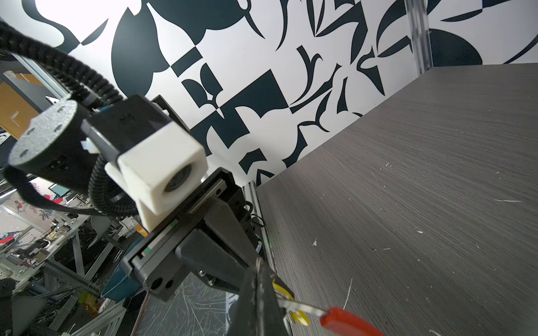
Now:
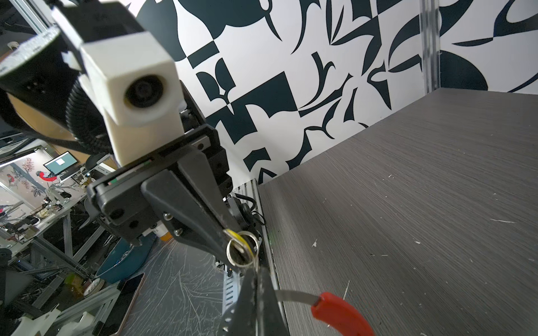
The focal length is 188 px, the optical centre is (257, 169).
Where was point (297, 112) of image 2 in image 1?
[288, 108]
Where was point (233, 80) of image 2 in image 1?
[220, 84]
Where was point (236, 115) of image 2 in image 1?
[227, 119]
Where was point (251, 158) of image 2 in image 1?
[246, 160]
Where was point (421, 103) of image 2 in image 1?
[414, 85]
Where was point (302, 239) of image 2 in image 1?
[302, 239]
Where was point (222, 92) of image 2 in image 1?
[210, 98]
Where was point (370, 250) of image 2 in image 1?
[371, 245]
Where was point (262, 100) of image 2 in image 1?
[252, 101]
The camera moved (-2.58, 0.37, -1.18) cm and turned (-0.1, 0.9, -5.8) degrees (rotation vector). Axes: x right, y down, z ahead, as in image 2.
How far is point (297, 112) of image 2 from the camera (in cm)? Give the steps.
Match in image 1: (288, 108)
Lens distortion: small
Without the rotation = (288, 108) rotated by (0.1, -0.9, 5.8) degrees = (291, 111)
Disparity in x = 291 - 297 = -6 px, too small to triangulate
Depth by eye: about 69.3 cm
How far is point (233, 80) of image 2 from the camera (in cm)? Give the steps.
Match in image 1: (220, 84)
Lens distortion: small
Without the rotation = (220, 84) rotated by (0.1, -0.9, 5.8) degrees = (226, 80)
Disparity in x = 226 - 233 = -7 px, too small to triangulate
Depth by eye: about 62.3 cm
